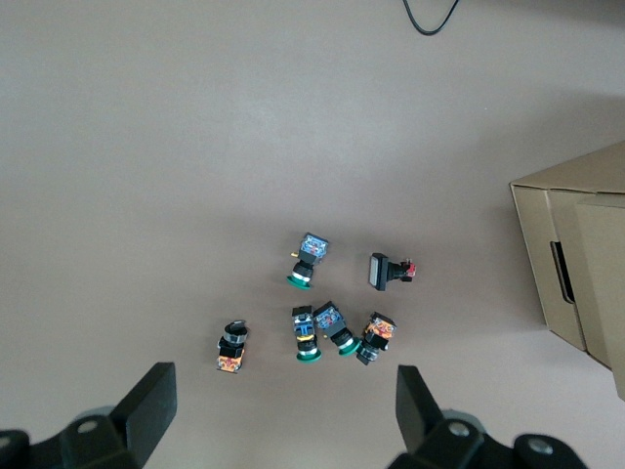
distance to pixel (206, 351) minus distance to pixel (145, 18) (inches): 3
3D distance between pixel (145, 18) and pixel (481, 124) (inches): 19
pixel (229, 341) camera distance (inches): 22
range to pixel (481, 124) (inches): 21
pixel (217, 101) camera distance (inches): 21
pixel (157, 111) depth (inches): 21
